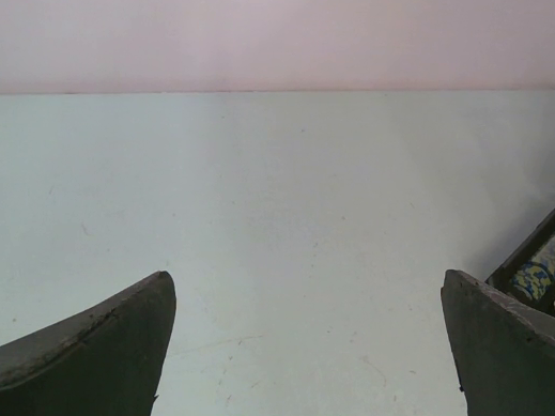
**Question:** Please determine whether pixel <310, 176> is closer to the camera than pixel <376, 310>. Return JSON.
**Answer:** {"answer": false}

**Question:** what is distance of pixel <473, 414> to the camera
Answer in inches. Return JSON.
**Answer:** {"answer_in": 4.6}

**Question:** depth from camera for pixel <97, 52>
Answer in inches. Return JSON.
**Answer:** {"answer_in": 24.9}

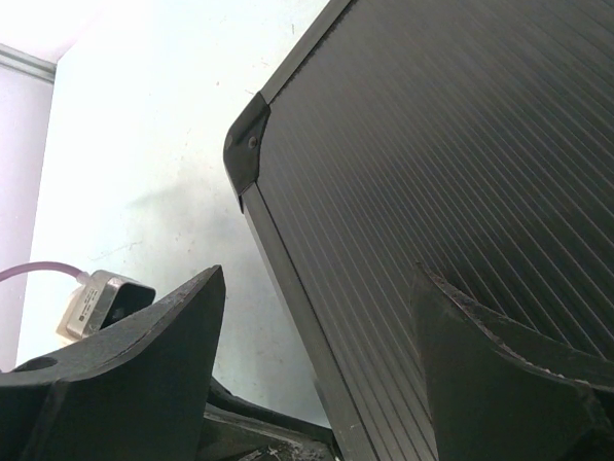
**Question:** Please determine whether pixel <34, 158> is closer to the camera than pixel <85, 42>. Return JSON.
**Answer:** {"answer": false}

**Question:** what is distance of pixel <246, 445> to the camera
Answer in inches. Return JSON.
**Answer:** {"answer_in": 9.1}

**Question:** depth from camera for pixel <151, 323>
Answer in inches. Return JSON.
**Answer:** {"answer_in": 3.8}

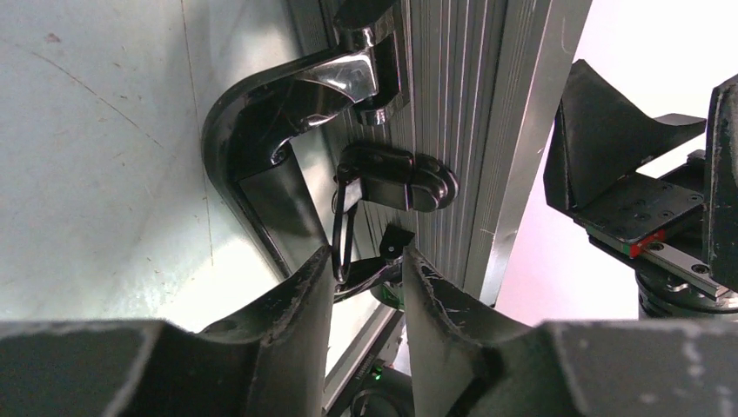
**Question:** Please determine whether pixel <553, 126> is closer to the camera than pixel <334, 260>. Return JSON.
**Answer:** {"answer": false}

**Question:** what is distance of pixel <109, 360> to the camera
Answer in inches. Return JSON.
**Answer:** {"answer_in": 1.2}

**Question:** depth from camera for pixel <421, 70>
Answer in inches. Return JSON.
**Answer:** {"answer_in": 4.8}

